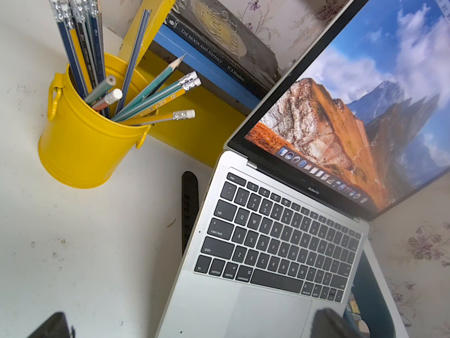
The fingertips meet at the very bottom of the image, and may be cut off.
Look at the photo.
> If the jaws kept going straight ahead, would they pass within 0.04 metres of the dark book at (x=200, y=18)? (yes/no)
No
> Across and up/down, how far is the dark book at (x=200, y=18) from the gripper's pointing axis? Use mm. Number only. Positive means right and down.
(8, -93)
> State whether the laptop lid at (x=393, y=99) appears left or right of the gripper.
right
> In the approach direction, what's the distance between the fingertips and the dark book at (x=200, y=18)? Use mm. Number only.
359
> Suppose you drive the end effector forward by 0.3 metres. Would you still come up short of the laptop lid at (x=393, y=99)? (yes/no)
No
